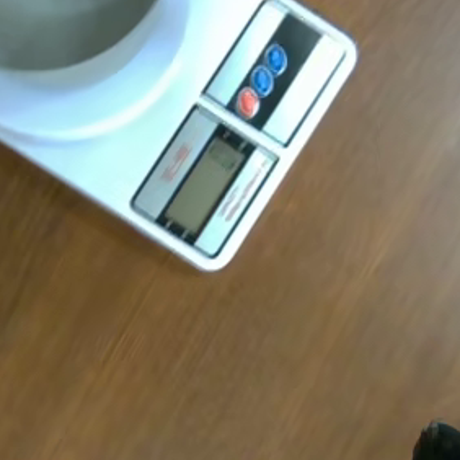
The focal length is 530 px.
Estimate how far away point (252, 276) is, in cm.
30.0
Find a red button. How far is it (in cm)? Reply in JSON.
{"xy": [247, 103], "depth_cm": 29.2}
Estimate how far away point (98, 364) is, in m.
0.301
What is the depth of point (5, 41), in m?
0.280
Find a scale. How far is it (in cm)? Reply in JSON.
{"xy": [178, 162], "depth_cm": 28.9}
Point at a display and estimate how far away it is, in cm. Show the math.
Position in the image: (217, 167)
Edges: (180, 224), (230, 146)
Apparent size = sqrt((230 - 180)**2 + (224 - 146)**2) = 93 px
Physical size ~ 5.1 cm
Depth = focal length * physical size / apparent size = 530 * 5.1 / 93 = 29.1 cm
